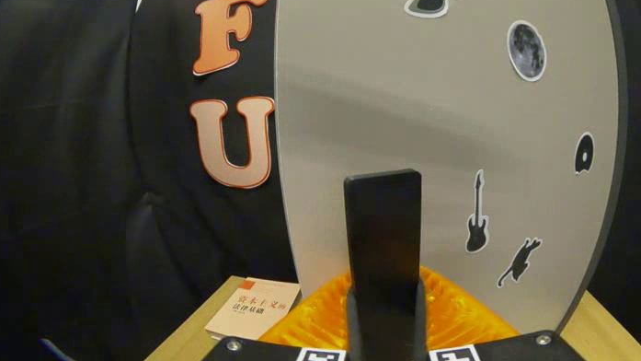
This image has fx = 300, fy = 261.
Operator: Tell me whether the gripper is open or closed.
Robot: The gripper looks closed around an upright black object.
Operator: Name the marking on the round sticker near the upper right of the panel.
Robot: A grey, cratered moon
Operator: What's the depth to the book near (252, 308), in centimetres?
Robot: 60.0 centimetres
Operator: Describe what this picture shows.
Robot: A gripper with orange fingers and an upright black object between them is in front of a grey panel with stickers, with a book on a wooden surface and black cloth with orange letters to the left.
